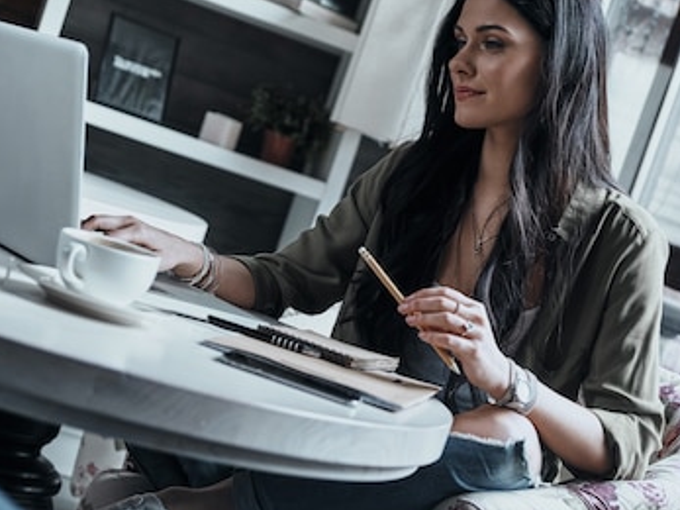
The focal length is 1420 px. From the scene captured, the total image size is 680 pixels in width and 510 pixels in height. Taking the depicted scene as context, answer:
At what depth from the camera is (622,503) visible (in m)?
2.01

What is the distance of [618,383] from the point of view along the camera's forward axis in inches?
83.6

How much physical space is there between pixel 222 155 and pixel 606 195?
1.73 metres

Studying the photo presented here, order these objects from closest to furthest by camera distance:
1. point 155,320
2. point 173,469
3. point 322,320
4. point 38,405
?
point 38,405
point 155,320
point 173,469
point 322,320

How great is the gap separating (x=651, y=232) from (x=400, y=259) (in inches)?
17.0

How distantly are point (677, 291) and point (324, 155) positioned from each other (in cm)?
121

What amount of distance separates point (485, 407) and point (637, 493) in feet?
0.91

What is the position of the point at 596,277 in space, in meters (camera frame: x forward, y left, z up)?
(2.23, -0.40, -0.04)

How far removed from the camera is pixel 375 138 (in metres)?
3.76

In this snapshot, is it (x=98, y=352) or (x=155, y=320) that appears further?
(x=155, y=320)

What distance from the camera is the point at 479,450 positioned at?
1.86 metres

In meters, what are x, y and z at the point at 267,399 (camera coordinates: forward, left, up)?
(1.24, 0.06, -0.13)

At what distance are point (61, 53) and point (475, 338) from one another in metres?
0.61

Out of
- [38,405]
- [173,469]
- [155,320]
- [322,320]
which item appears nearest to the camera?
[38,405]

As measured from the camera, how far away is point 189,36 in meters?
4.16

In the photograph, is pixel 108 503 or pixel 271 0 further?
pixel 271 0

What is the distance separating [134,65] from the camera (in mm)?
4073

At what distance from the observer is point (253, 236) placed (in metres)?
4.26

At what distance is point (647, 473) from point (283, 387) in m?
0.97

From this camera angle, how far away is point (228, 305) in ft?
6.78

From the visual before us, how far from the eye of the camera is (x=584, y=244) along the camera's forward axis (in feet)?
7.44

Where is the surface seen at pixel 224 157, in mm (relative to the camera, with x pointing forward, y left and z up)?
(3880, 314, 263)

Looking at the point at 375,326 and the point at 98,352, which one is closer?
the point at 98,352
